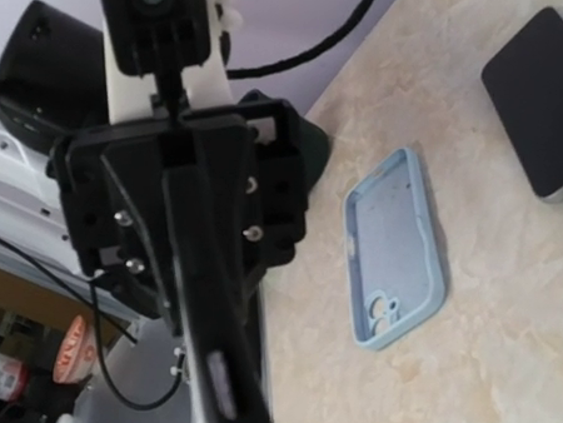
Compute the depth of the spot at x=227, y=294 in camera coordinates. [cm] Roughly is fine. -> 14 centimeters
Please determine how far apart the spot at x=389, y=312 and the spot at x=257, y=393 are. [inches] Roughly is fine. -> 12 inches
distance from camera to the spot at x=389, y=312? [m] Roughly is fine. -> 0.42 meters
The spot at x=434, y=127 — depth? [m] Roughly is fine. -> 0.48 meters
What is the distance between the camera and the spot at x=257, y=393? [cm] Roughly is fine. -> 12 centimeters
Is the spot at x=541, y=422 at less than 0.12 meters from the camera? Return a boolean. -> false
